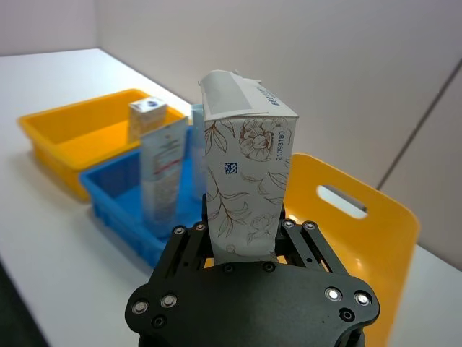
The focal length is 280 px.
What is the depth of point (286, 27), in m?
0.485
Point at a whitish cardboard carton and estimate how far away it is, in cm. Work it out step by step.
Pixel: (242, 181)
Opposite edges: (204, 167), (289, 165)
Size in pixels = √((289 − 204)² + (167 − 165)²) = 85 px
Real size ≈ 3.5 cm
Depth = focal length × real size ÷ size in pixels = 280 × 3.5 ÷ 85 = 11.5 cm
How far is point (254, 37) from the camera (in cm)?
53.6
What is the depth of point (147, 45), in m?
0.765
